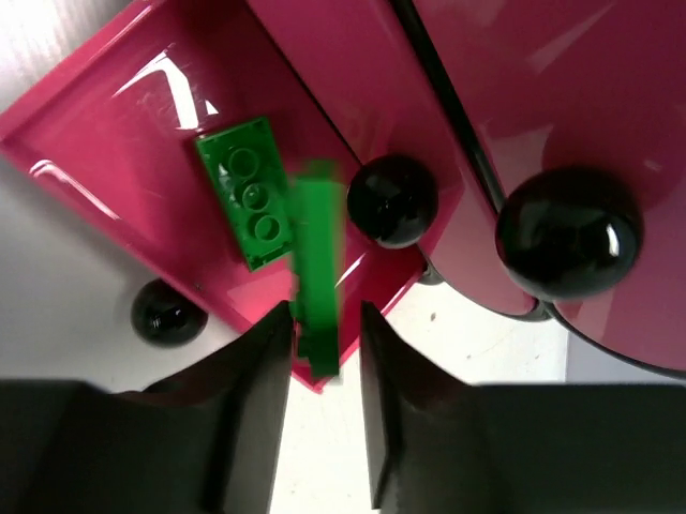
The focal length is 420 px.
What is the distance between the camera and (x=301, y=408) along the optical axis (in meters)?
0.264

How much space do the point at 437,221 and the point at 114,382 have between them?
0.161 m

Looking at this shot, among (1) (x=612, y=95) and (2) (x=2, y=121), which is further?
(2) (x=2, y=121)

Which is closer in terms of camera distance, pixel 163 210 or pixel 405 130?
pixel 405 130

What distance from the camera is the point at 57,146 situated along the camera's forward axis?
0.150 metres

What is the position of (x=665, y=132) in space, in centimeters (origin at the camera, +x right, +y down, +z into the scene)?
(5.6, -2.3, 7.3)

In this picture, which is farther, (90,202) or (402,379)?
(90,202)

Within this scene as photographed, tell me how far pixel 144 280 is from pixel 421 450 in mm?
169

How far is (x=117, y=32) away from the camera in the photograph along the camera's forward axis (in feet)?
0.411

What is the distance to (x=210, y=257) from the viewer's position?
19.5 centimetres

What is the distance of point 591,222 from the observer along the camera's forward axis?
0.284 feet

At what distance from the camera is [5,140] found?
0.123m

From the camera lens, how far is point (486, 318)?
1.217 feet

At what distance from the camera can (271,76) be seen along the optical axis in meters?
0.186

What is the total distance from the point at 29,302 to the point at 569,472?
0.634 ft

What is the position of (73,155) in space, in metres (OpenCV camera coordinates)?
(-0.100, -0.040, 0.154)

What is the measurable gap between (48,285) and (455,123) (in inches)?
6.45
